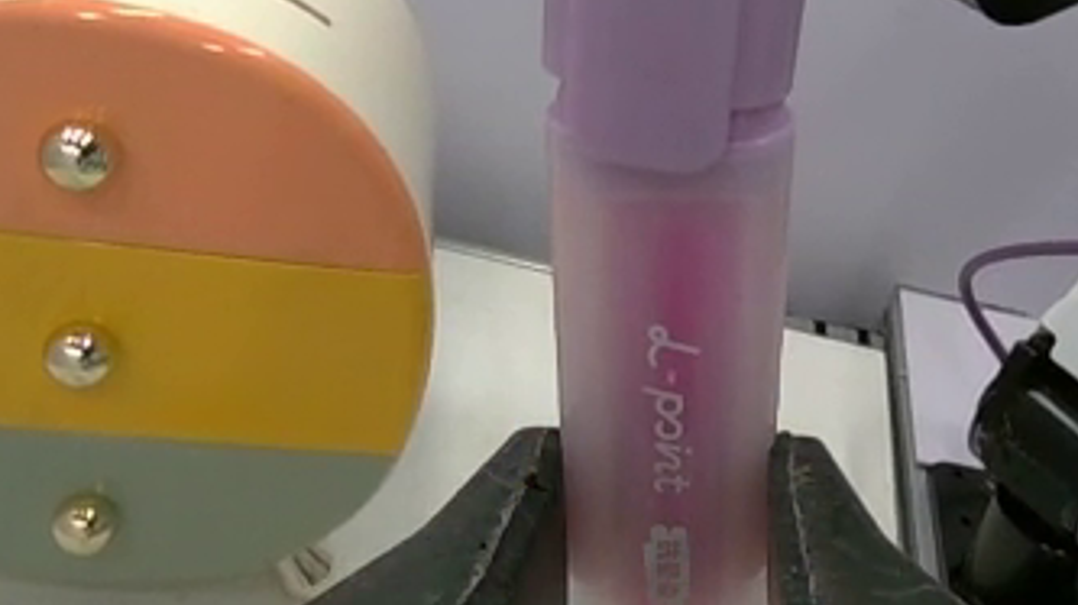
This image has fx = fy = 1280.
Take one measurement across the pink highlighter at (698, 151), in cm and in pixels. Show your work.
Actual size: about 2.3 cm
Edges: (552, 142), (791, 157)
Size in pixels = sqrt((791 - 552)^2 + (157 - 142)^2) = 239 px
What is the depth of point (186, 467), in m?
0.469
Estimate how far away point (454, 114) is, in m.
0.817
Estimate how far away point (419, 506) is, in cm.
59.9
